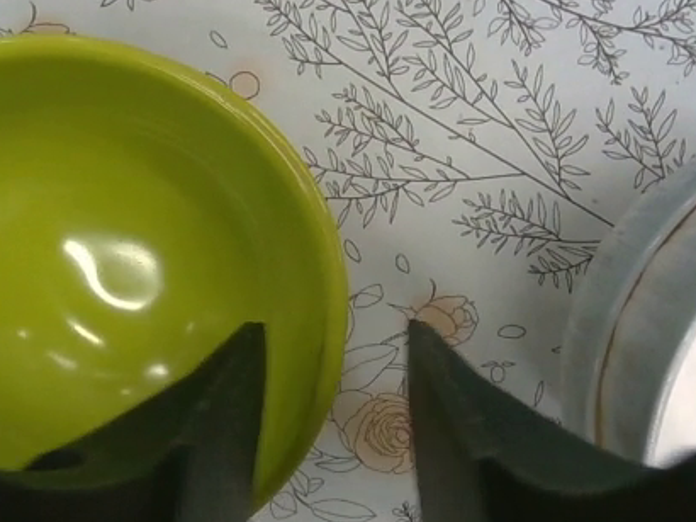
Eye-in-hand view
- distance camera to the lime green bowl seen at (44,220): 16.6 centimetres
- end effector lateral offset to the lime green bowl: left by 7.3 centimetres
